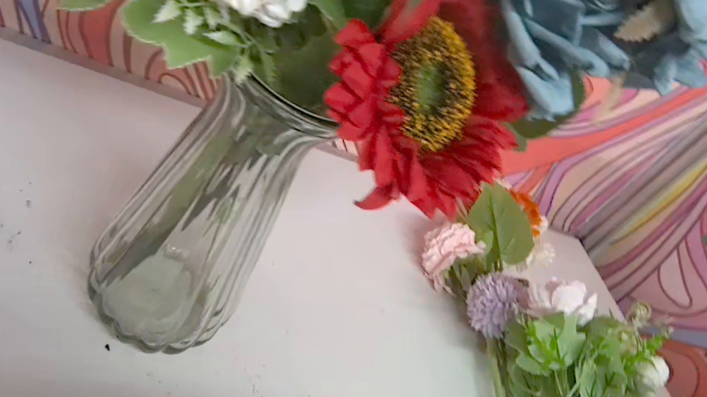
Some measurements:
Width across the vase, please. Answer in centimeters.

Roughly 8.0cm

